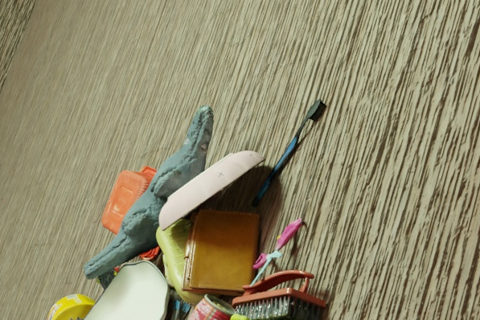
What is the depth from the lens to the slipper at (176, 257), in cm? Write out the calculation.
Opposite edges: (178, 221), (193, 305)
Real span across the line of sight ≈ 13.5 cm
Span in pixels = √((193 - 178)² + (305 - 221)²) = 85 px
Focal length ≈ 740 px
Depth = focal length × real span / span in pixels = 740 × 13.5 / 85 = 117.5 cm
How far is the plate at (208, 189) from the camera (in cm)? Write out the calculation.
Opposite edges: (158, 221), (255, 151)
Real span across the line of sight ≈ 18.3 cm
Span in pixels = √((255 - 158)² + (221 - 151)²) = 120 px
Depth = focal length × real span / span in pixels = 740 × 18.3 / 120 = 112.8 cm
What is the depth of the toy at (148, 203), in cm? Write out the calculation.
Opposite edges: (212, 110), (89, 278)
Real span across the line of sight ≈ 35.4 cm
Span in pixels = √((212 - 89)² + (278 - 110)²) = 208 px
Depth = focal length × real span / span in pixels = 740 × 35.4 / 208 = 125.9 cm
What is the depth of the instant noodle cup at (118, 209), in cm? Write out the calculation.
Opposite edges: (144, 165), (148, 260)
Real span across the line of sight ≈ 18.0 cm
Span in pixels = √((148 - 144)² + (260 - 165)²) = 95 px
Depth = focal length × real span / span in pixels = 740 × 18.0 / 95 = 140.2 cm
